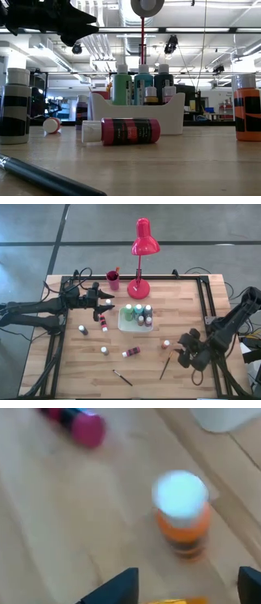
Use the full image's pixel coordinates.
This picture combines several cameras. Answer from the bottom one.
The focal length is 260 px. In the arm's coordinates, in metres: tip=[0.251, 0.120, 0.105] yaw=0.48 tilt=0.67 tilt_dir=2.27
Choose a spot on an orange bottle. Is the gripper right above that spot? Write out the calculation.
Orange bottle: pixel (183, 513)
Going straight down, the gripper lands at: (206, 597)
Offset right in the image ≈ -0.007 m
Offset up in the image ≈ 0.036 m
Image right, in the arm's axes = (cos(yaw), sin(yaw)) = (cos(0.48), sin(0.48)) = (0.887, 0.462)
Image up, in the arm's axes = (-sin(yaw), cos(yaw)) = (-0.462, 0.887)
Move = offset right × image right + offset up × image up = -0.007 × (0.887, 0.462) + 0.036 × (-0.462, 0.887) = (-0.023, 0.029) m
Goal = tip + move = (0.251, 0.120) + (-0.023, 0.029) = (0.228, 0.149) m
Length of the move = √((-0.023)² + 0.029²) = 0.037 m
Lined up (within 0.02 m)? 0.037 ≥ 0.02, so no
